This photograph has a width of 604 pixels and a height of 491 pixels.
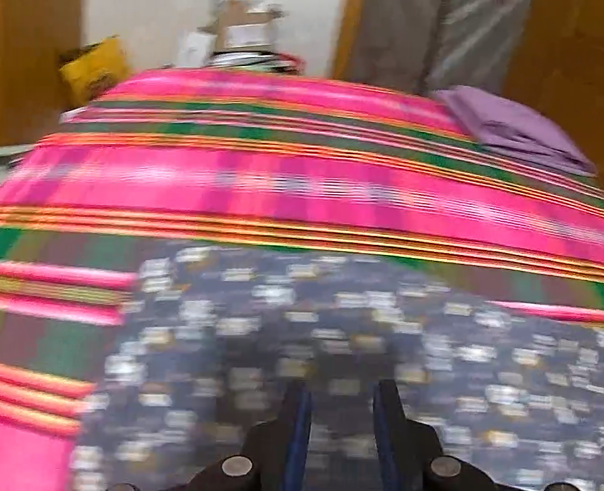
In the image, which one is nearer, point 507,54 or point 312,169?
point 312,169

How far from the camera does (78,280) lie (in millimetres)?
209

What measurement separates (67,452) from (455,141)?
20.02 inches

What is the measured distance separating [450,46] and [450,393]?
172.3 cm

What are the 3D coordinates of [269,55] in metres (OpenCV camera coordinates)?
(-0.122, -0.636, 1.188)

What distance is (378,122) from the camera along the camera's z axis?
0.470 meters

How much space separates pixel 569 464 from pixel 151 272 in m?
0.233

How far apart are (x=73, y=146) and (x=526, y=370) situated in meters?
0.424

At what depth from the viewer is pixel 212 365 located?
0.494ft

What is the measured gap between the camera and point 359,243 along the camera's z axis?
0.267 m

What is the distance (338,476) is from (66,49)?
4.914ft

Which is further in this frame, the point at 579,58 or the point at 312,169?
the point at 579,58

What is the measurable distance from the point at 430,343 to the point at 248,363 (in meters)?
0.084

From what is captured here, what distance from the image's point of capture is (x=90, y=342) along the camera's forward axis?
0.582ft

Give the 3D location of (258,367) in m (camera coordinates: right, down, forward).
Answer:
(-0.019, 0.050, 0.154)

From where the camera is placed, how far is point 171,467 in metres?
0.118

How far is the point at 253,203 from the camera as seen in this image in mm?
289

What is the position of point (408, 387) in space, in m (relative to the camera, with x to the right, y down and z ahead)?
(0.045, 0.061, 0.155)

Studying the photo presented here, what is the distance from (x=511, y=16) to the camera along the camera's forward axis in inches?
52.20

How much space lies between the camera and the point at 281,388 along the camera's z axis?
0.150 metres

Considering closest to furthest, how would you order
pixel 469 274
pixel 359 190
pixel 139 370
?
pixel 139 370 < pixel 469 274 < pixel 359 190

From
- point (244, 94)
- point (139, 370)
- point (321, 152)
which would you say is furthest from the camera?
point (244, 94)

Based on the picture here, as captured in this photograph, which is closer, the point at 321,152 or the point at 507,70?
the point at 321,152
